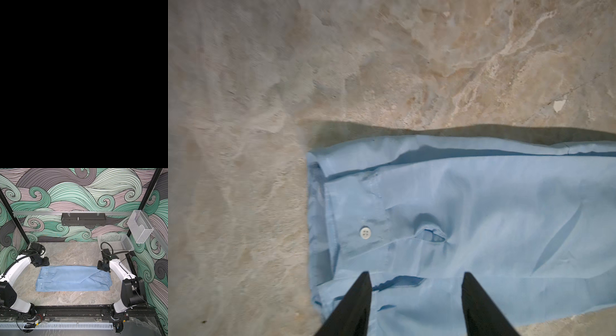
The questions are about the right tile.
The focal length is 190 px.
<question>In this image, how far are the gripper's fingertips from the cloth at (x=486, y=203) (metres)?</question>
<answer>Distance is 0.173 m.</answer>
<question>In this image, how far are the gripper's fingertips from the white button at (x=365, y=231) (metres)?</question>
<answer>Distance is 0.137 m.</answer>
